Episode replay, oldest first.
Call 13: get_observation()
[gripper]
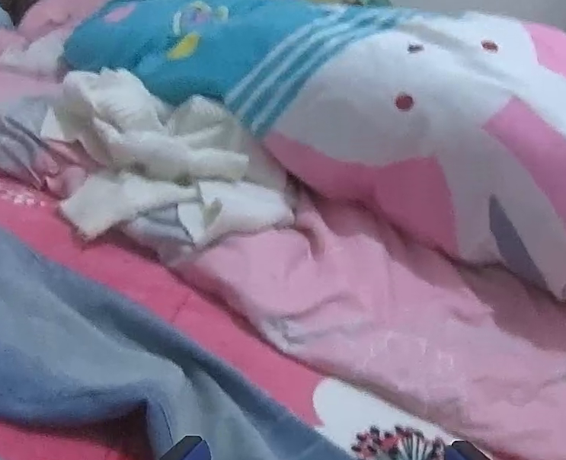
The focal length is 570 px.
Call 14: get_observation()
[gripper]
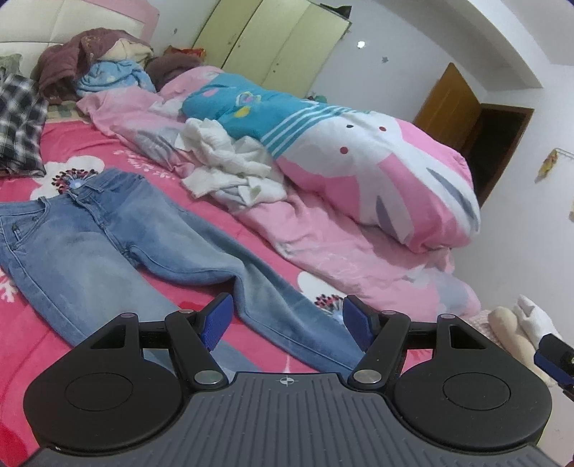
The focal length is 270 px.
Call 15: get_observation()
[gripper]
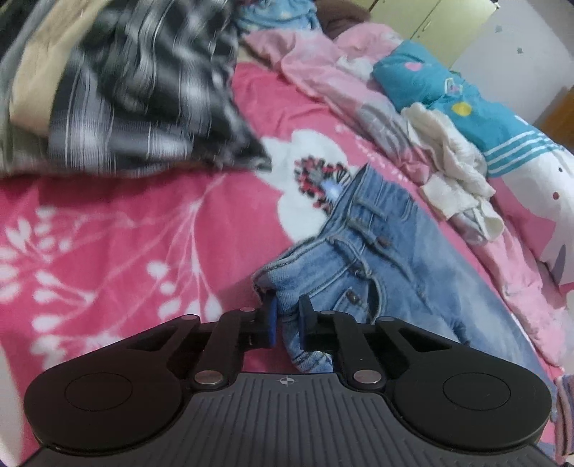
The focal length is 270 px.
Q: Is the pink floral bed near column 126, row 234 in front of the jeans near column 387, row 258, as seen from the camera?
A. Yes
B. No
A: A.
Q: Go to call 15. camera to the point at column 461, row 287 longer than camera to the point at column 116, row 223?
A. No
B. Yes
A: B.
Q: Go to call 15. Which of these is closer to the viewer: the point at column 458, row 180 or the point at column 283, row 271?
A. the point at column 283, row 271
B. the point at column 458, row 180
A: A.
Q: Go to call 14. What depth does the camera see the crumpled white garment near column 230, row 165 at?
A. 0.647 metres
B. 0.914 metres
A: A.
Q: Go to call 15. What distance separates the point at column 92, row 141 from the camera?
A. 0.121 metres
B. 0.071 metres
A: A.
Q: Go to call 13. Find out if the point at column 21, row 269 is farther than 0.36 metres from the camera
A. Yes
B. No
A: A.
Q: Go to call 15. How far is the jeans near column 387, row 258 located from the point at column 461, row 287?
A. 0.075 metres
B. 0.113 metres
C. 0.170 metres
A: C.
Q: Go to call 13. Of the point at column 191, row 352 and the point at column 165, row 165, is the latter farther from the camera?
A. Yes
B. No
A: A.
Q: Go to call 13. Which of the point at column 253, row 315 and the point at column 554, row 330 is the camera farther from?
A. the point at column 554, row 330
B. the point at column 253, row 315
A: A.
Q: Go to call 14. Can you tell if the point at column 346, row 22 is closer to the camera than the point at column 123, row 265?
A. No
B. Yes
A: A.
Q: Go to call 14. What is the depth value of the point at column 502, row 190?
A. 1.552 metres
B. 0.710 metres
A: A.
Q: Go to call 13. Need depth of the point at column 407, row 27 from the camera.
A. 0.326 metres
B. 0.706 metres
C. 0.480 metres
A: B.
